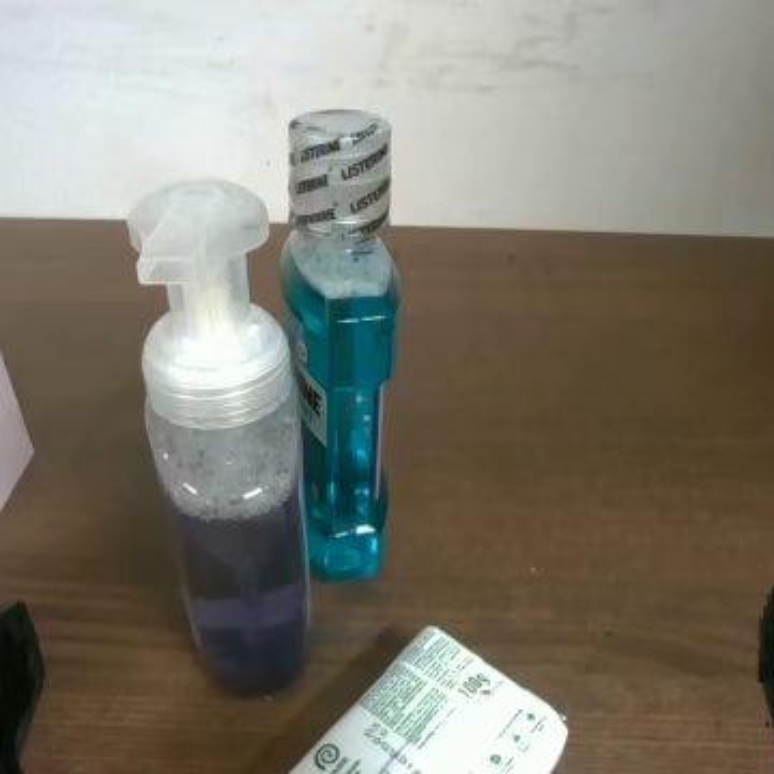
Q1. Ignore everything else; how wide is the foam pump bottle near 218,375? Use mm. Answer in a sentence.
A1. The breadth of the foam pump bottle near 218,375 is about 41 mm.

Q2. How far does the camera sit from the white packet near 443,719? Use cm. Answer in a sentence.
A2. The white packet near 443,719 sits 20.7 cm from the camera.

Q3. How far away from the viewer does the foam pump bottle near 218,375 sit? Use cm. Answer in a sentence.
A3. The estimated depth of the foam pump bottle near 218,375 from the camera is 18.2 cm.

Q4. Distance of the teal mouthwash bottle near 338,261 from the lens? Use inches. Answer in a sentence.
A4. The z-distance from the camera to the teal mouthwash bottle near 338,261 is 8.4 in.

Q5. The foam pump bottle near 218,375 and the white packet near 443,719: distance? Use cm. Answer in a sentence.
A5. The foam pump bottle near 218,375 and the white packet near 443,719 sit about 12.2 cm from each other.

